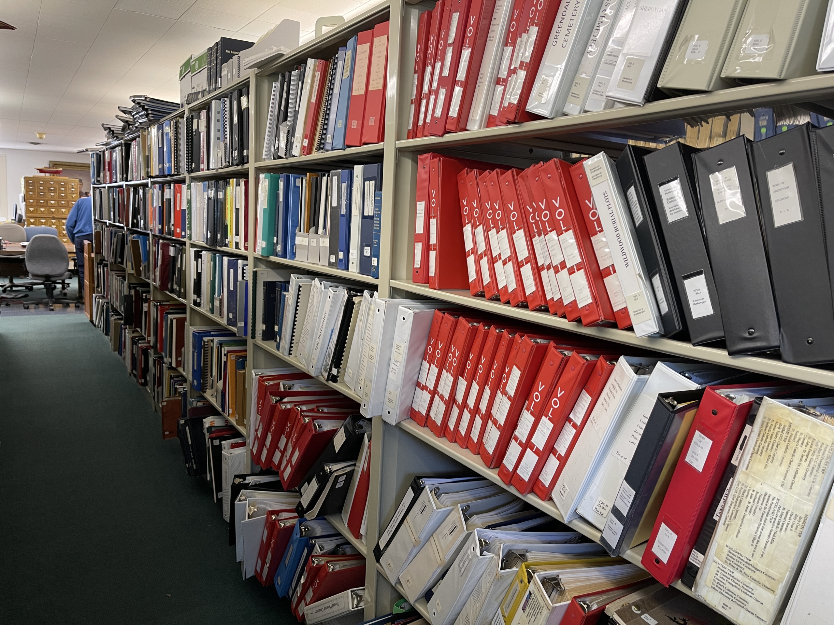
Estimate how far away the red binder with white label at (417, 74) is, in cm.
145.1
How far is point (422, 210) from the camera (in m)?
1.465
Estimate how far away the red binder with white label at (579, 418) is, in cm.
106.7
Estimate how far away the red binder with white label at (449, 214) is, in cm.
140.5
